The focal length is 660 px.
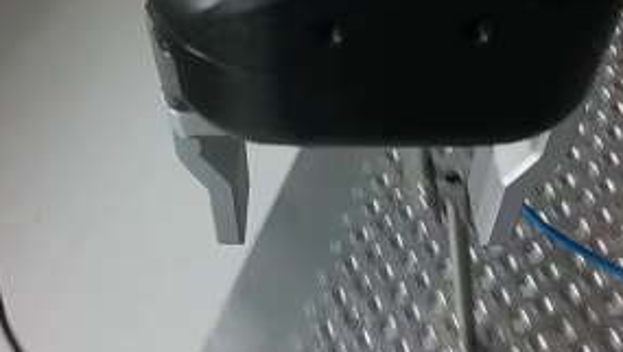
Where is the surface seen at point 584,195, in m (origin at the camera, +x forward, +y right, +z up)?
(0.361, 0.148, -0.011)

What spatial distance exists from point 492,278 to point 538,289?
0.023 metres

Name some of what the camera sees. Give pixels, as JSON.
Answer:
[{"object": "post", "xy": [462, 270]}]

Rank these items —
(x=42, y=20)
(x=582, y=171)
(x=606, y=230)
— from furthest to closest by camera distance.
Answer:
(x=42, y=20), (x=582, y=171), (x=606, y=230)

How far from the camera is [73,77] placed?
1.668m

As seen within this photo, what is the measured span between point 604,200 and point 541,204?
3.2 cm

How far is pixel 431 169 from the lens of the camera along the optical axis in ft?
1.289

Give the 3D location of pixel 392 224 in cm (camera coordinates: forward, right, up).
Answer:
(37.4, 4.6, -2.7)

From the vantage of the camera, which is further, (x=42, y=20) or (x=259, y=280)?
(x=42, y=20)

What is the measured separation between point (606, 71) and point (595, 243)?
13.3cm

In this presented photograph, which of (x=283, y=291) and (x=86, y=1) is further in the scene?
(x=86, y=1)

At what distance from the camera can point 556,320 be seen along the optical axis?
317 mm

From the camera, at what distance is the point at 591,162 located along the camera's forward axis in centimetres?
37.3

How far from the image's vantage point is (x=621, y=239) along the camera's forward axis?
338mm

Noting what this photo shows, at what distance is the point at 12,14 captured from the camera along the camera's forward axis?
1.979m

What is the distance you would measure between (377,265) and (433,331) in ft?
0.161

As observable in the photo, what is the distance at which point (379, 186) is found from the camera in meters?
0.395

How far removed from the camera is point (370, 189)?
15.53 inches
